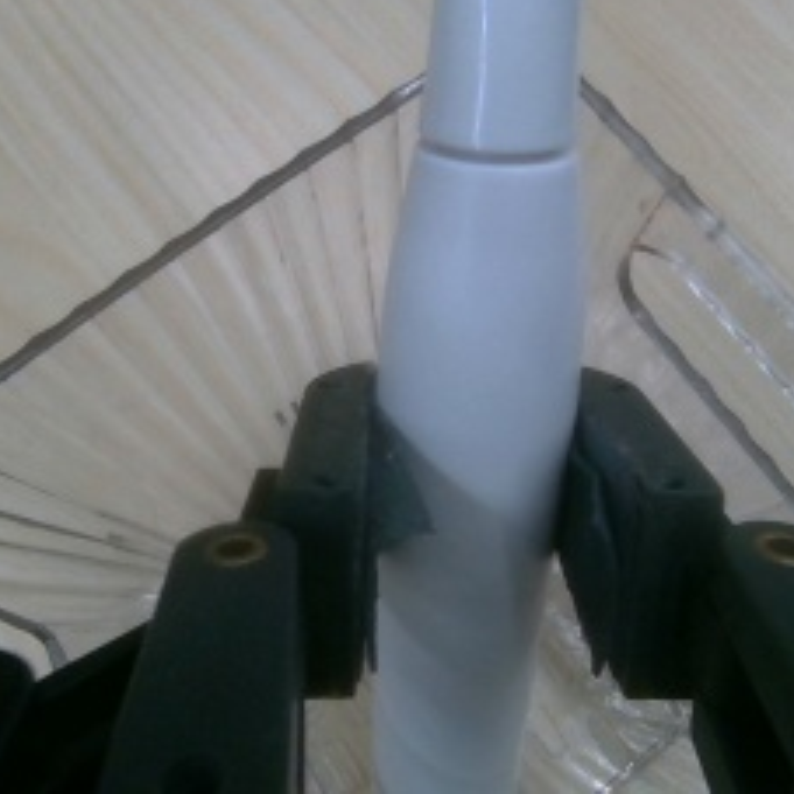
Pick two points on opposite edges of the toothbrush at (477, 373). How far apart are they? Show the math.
True size ≈ 2.2 cm
Edges: (379, 373), (578, 375)
Size in pixels = sqrt((578 - 379)^2 + (375 - 373)^2) = 199 px
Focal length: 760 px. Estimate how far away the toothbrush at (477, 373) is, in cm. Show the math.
Distance from the camera = focal length * true size / size in pixels = 760 * 2.2 / 199 = 8.4 cm
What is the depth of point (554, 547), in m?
0.096
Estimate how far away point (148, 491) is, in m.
0.188
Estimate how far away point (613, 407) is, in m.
0.090
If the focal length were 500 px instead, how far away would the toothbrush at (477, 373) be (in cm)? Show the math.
Distance from the camera = focal length * true size / size in pixels = 500 * 2.2 / 199 = 5.5 cm
